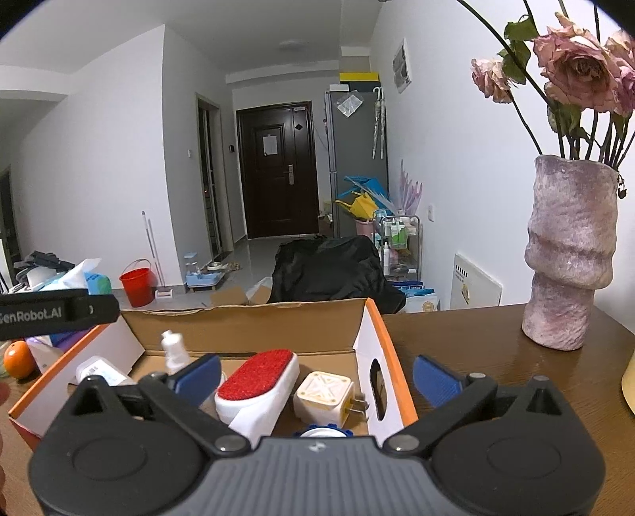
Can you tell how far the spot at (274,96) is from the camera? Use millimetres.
3749 millimetres

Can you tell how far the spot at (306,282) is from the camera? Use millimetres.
1357 millimetres

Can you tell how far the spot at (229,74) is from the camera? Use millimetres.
3408 millimetres

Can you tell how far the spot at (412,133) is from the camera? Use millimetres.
1678 millimetres

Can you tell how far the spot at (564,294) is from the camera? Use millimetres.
266 millimetres

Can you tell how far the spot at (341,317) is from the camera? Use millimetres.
326 millimetres

